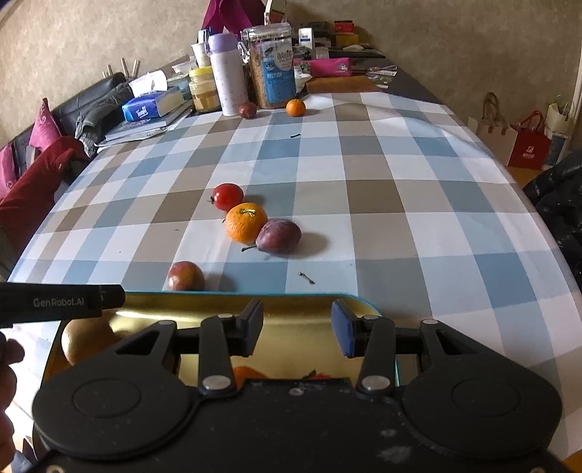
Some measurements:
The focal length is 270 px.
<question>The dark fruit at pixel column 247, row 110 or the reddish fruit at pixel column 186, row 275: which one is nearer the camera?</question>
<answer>the reddish fruit</answer>
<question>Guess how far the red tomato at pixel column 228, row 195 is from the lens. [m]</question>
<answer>0.301 m</answer>
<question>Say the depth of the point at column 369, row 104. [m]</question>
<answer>0.494 m</answer>
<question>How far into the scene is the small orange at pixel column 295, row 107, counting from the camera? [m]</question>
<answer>0.479 m</answer>
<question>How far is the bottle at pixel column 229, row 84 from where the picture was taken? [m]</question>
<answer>0.488 m</answer>
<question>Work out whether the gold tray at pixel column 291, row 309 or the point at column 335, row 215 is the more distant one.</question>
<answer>the point at column 335, row 215</answer>
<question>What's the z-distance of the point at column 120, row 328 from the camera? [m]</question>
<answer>0.215 m</answer>
